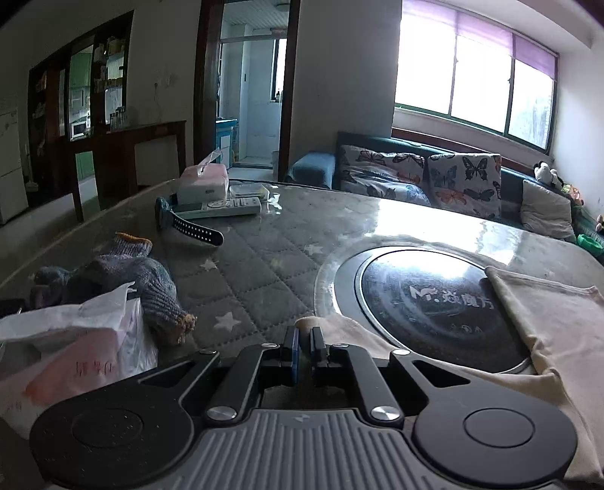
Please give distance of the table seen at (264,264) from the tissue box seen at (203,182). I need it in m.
About 0.192 m
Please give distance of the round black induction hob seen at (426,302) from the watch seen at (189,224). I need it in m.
About 0.287 m
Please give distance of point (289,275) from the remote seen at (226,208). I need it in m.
About 0.176 m
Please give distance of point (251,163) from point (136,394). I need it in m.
About 3.824 m
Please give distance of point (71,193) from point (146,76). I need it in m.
About 1.334 m
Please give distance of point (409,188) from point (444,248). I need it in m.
About 1.363 m
